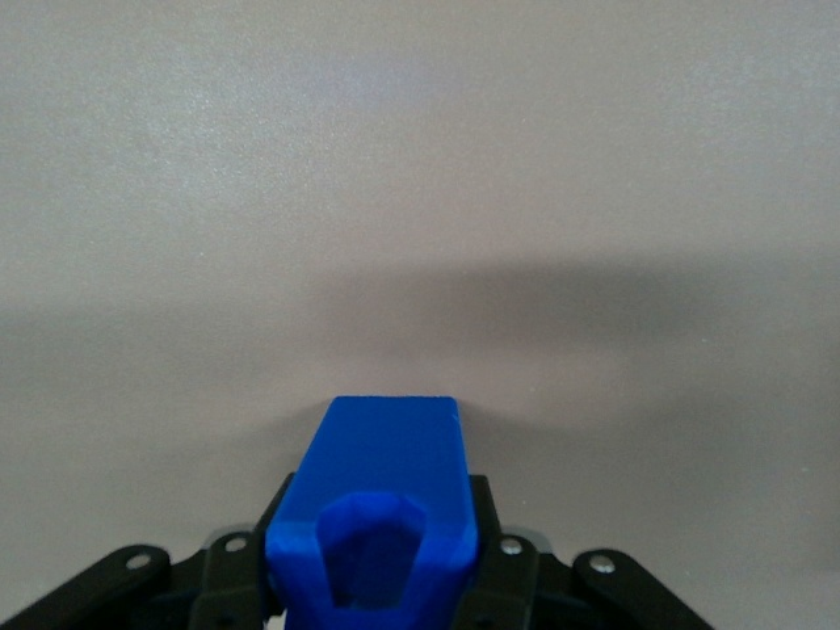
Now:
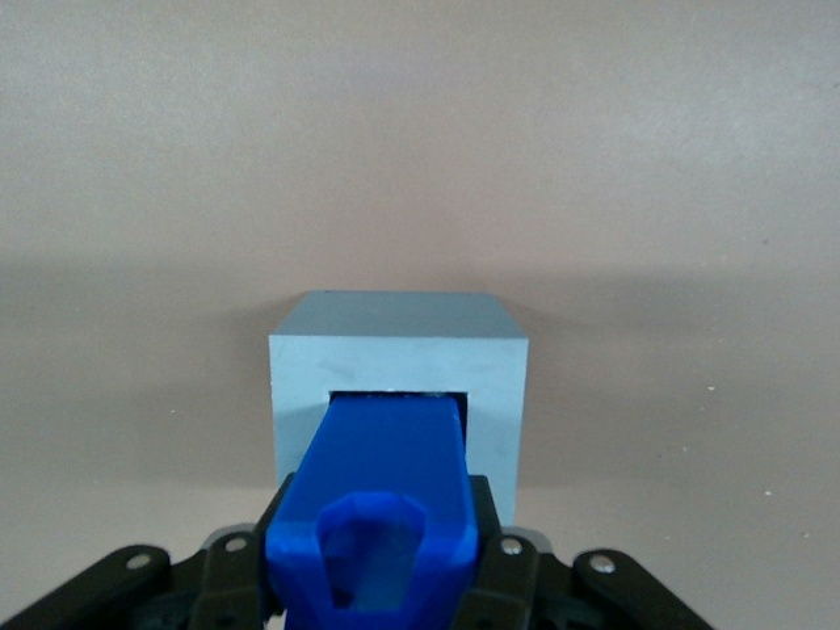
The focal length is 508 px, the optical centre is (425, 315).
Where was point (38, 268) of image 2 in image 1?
[676, 289]
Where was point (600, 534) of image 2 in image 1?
out of view
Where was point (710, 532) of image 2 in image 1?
out of view
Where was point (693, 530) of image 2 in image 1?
out of view
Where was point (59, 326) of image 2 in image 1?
[691, 364]
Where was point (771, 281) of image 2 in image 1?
out of view
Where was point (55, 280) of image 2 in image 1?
[695, 303]
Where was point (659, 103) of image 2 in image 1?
out of view
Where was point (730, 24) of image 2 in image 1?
out of view
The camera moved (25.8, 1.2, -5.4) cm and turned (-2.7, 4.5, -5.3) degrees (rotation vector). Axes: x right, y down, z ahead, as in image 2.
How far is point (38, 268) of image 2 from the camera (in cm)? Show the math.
Match in image 1: (676, 289)
Lens distortion: small
With the camera's turn undone = (676, 289) rotated by (2.7, -4.5, 5.3) degrees = (631, 287)
Disparity in x = 631 − 38 = 593 px
Pixels from centre = 631 − 425 = 206 px
Depth = (focal length × move right − pixels from centre × move ahead) ÷ disparity = (508 × 25.8 − 206 × (-5.4)) ÷ 593 = (13106.4 − (-1112.4)) ÷ 593 = 14218.8 ÷ 593 = 24.0 cm
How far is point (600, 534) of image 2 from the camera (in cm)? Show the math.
Match in image 1: out of view, so can't triangulate
Depth by eye ≈ 29.1 cm
